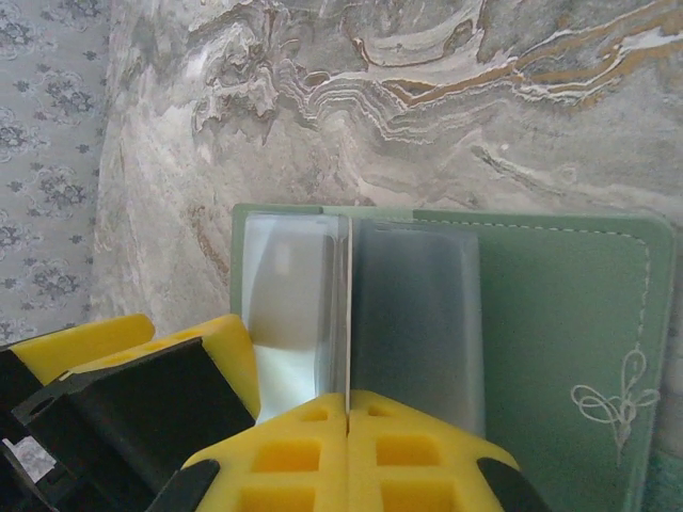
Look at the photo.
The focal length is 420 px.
- Check whether the distance from the camera to the surface at x=59, y=356 exceeds 0.4m. (Y/N)
- N
- When you look at this photo, can you tell me which of the two, the surface at x=417, y=297 or the surface at x=327, y=18, is positioned farther away from the camera that took it?
- The surface at x=327, y=18 is deeper.
- Need the farther of the surface at x=283, y=177 and the surface at x=61, y=213 from the camera.
- The surface at x=61, y=213 is farther.
- the depth at the surface at x=311, y=320 in meters?
- Looks like 0.137m.
